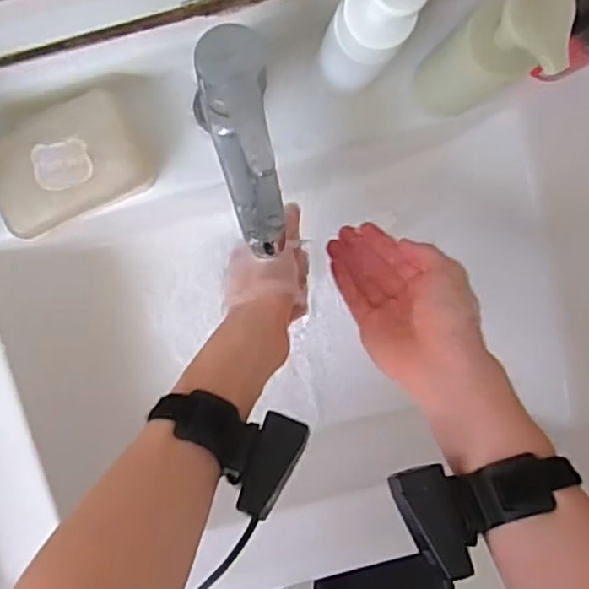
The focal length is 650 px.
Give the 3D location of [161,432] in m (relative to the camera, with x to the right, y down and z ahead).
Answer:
(-0.084, 0.087, 0.395)

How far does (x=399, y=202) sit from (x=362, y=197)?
37 mm

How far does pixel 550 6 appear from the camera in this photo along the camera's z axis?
1.272 ft

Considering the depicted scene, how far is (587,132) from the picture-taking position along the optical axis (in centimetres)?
55.9

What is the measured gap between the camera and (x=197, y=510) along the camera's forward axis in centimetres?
38.2

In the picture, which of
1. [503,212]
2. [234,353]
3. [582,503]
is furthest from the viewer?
[503,212]

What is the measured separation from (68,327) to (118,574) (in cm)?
30.9

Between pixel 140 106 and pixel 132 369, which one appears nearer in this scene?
pixel 140 106

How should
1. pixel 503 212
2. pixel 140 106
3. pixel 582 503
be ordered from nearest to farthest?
pixel 582 503 → pixel 140 106 → pixel 503 212

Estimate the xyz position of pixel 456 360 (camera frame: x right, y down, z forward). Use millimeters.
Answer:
(107, 45, 436)

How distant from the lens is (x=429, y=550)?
39.1 centimetres

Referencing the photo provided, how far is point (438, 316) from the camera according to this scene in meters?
0.454

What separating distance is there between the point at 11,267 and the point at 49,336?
7.0cm

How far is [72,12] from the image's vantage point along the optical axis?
46.2cm

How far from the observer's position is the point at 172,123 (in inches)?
20.37

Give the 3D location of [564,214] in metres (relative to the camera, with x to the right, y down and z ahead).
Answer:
(0.226, -0.064, 0.578)

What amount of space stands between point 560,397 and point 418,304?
224 mm

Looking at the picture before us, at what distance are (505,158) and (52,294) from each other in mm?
413

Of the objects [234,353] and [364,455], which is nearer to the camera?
[234,353]

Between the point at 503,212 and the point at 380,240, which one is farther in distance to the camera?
the point at 503,212

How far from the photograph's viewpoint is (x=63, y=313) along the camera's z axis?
0.577m

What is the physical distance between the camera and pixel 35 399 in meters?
0.550

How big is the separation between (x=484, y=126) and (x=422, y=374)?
253 mm
